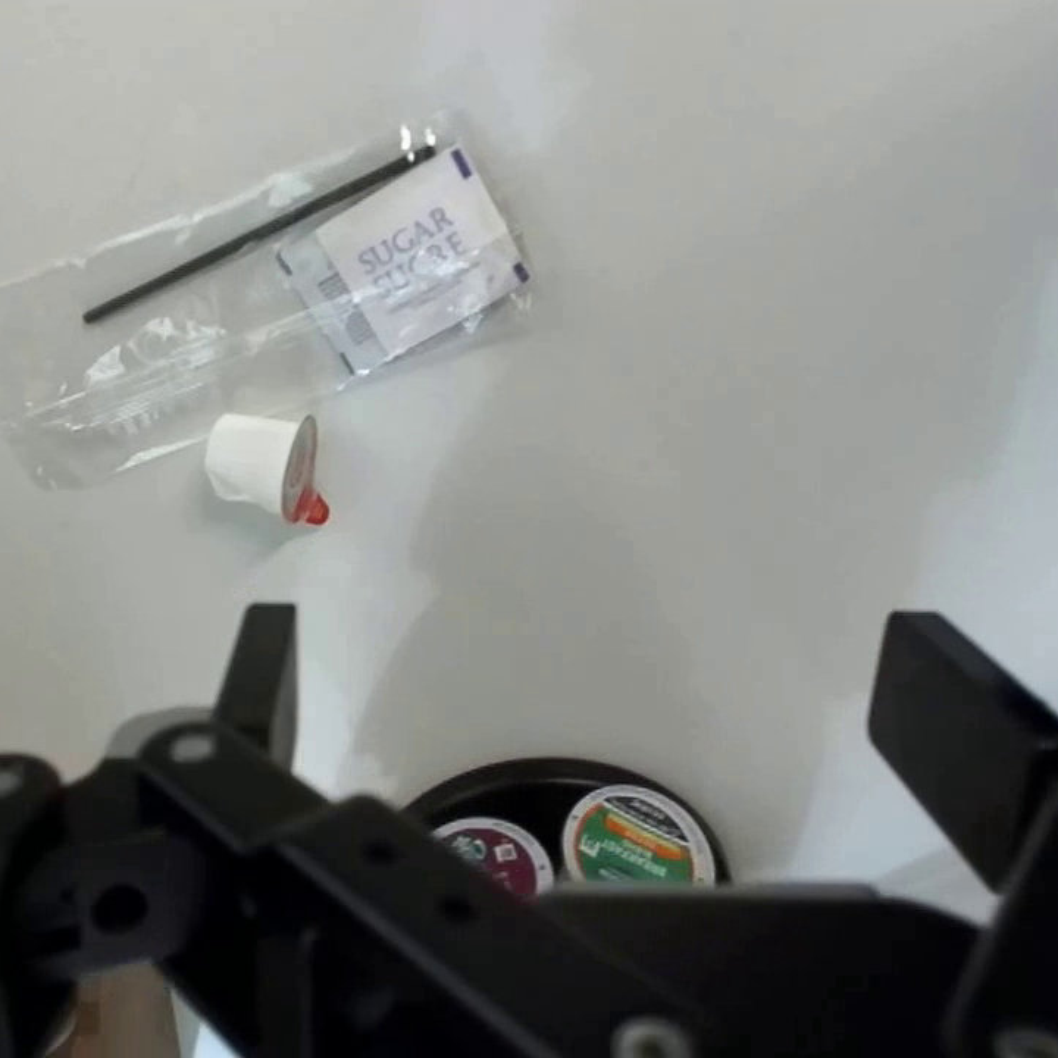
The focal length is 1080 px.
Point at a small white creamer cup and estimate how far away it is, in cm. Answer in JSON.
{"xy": [252, 460], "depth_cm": 32.6}
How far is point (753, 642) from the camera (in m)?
0.38
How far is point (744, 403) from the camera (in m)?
0.34
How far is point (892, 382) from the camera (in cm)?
33.5
